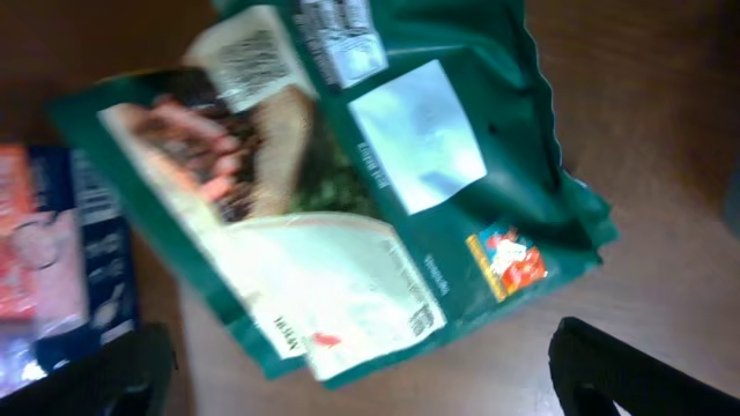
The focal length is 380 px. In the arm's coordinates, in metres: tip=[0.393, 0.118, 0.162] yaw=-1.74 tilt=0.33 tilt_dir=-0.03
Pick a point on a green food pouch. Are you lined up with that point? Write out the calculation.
Green food pouch: pixel (327, 161)
Going straight down, the gripper lands at: (377, 254)
Offset right in the image ≈ -0.023 m
Offset up in the image ≈ 0.045 m
Image right, in the arm's axes = (cos(yaw), sin(yaw)) = (cos(-1.74), sin(-1.74)) = (-0.168, -0.986)
Image up, in the arm's axes = (-sin(yaw), cos(yaw)) = (0.986, -0.168)
Move = offset right * image right + offset up * image up = -0.023 * (-0.168, -0.986) + 0.045 * (0.986, -0.168) = (0.048, 0.015) m
New position = tip + move = (0.393, 0.118) + (0.048, 0.015) = (0.441, 0.133) m
Length of the move = sqrt(0.048^2 + 0.015^2) = 0.050 m
Lined up (within 0.02 m)? 0.050 >= 0.02, so no
